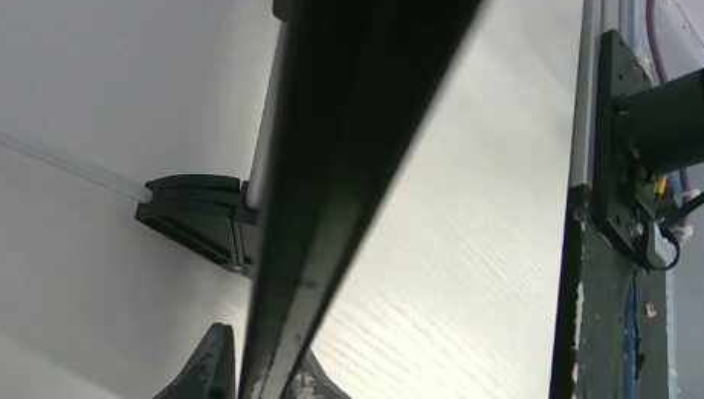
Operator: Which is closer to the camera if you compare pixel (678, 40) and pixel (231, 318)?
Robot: pixel (231, 318)
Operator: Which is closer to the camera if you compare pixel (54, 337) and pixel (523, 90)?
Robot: pixel (54, 337)
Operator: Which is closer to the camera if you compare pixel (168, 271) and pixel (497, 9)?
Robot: pixel (168, 271)
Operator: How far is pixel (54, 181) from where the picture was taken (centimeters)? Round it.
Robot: around 18 cm
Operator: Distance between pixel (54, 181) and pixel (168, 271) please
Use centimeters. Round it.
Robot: around 5 cm
